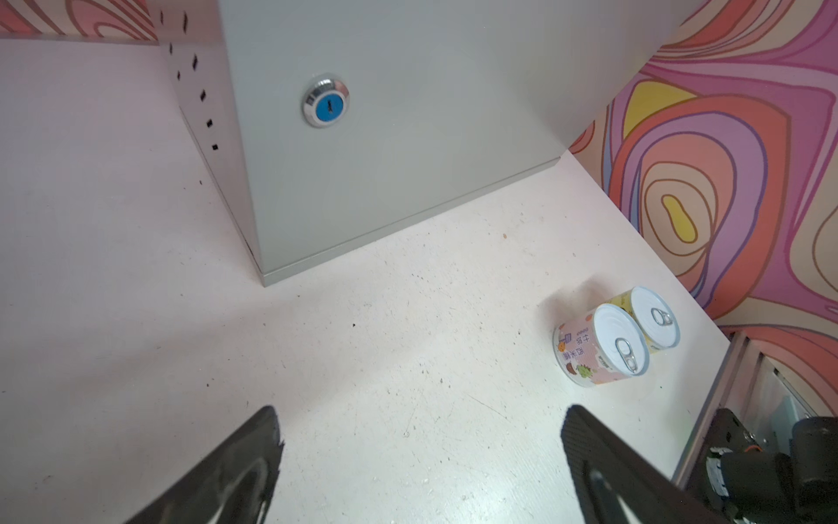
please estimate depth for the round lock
About 15.0 centimetres
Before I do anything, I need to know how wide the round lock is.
About 2.6 centimetres
